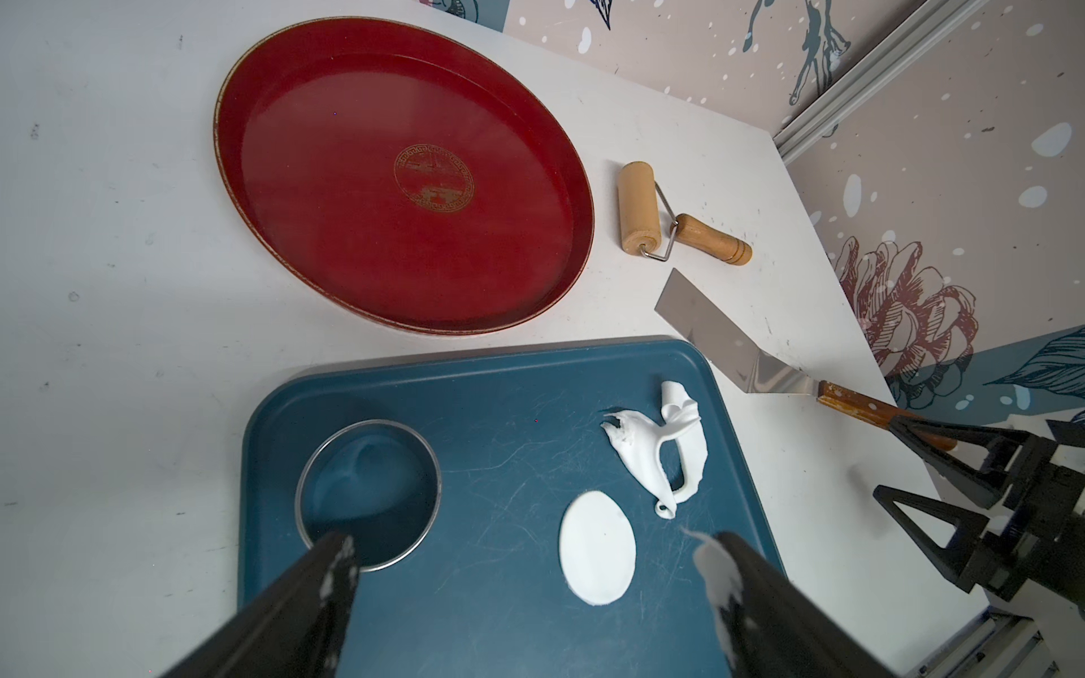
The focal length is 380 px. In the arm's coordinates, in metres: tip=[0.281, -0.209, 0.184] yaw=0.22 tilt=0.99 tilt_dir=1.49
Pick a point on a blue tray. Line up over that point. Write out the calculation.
Blue tray: pixel (472, 608)
Going straight down, the gripper lands at: (419, 537)
Gap right in the image ≈ 0.036 m
Gap up in the image ≈ -0.036 m
Image right, in the arm's axes = (cos(yaw), sin(yaw)) = (cos(0.22), sin(0.22)) = (0.976, 0.218)
Image up, in the arm's axes = (-sin(yaw), cos(yaw)) = (-0.218, 0.976)
Move = gap right * image right + gap up * image up = 0.036 * (0.976, 0.218) + (-0.036) * (-0.218, 0.976) = (0.043, -0.027) m
Goal = tip + move = (0.281, -0.209) + (0.043, -0.027) = (0.324, -0.236) m
Length of the move = sqrt(0.043^2 + (-0.027)^2) = 0.051 m
Lined up already (within 0.02 m)? 0.051 >= 0.02, so no
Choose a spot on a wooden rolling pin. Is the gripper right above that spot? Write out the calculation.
Wooden rolling pin: pixel (638, 208)
Going straight down, the gripper lands at: (419, 537)
Gap right in the image ≈ 0.179 m
Gap up in the image ≈ 0.288 m
Image right, in the arm's axes = (cos(yaw), sin(yaw)) = (cos(0.22), sin(0.22)) = (0.976, 0.218)
Image up, in the arm's axes = (-sin(yaw), cos(yaw)) = (-0.218, 0.976)
Move = gap right * image right + gap up * image up = 0.179 * (0.976, 0.218) + 0.288 * (-0.218, 0.976) = (0.112, 0.320) m
Goal = tip + move = (0.281, -0.209) + (0.112, 0.320) = (0.393, 0.111) m
Length of the move = sqrt(0.112^2 + 0.320^2) = 0.339 m
Lined up (within 0.02 m)? 0.339 >= 0.02, so no
